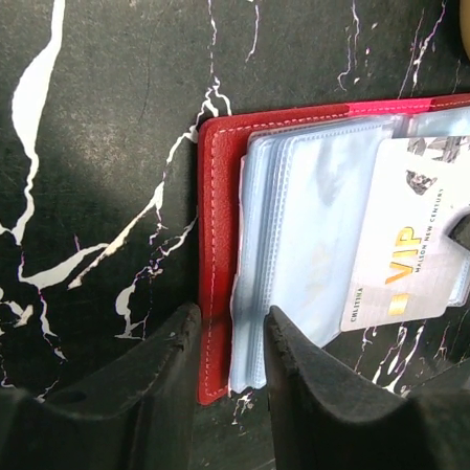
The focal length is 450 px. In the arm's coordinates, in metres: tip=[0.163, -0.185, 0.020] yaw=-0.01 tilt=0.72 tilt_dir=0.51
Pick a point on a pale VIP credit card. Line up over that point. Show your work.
Pale VIP credit card: at (434, 172)
Going straight down, the gripper lands at: (229, 309)
Gap right in the picture ~ 0.084 m
Gap up in the picture ~ 0.033 m
Picture right, in the arm's axes = (cos(yaw), sin(yaw)) = (cos(-0.01), sin(-0.01)) = (1.000, -0.010)
Picture up, in the arm's axes = (-sin(yaw), cos(yaw)) = (0.010, 1.000)
Move = gap right * picture right + gap up * picture up = 0.084 * (1.000, -0.010) + 0.033 * (0.010, 1.000) = (0.084, 0.032) m
Target = tip + move = (0.163, -0.185) + (0.084, 0.032) = (0.247, -0.153) m
Distance to move = sqrt(0.084**2 + 0.032**2) = 0.090 m
Lined up to begin with (within 0.02 m)? 0.090 >= 0.02, so no
